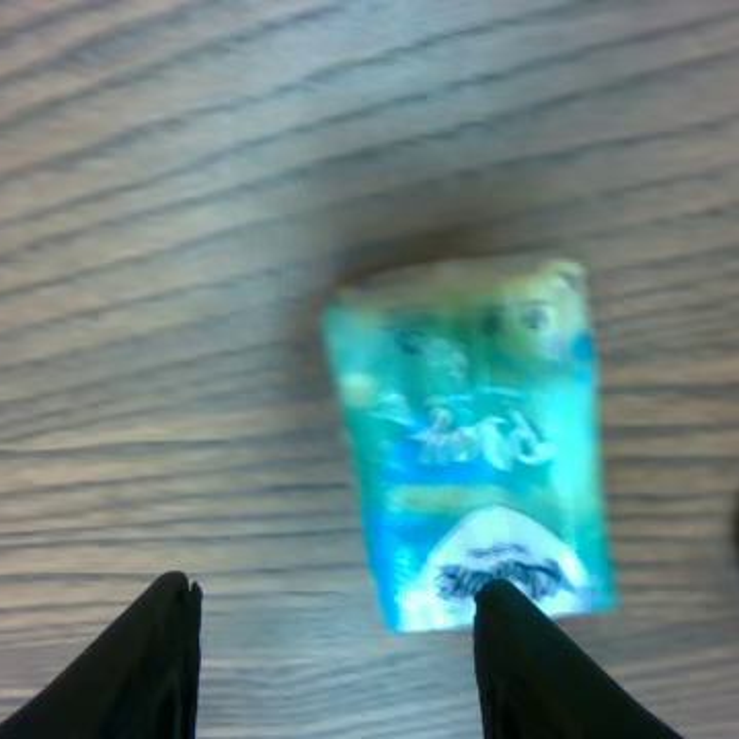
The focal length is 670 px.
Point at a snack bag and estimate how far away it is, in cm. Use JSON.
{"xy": [458, 339], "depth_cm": 12.2}
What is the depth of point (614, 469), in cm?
15.8
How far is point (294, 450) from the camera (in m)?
0.161
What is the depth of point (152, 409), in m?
0.160
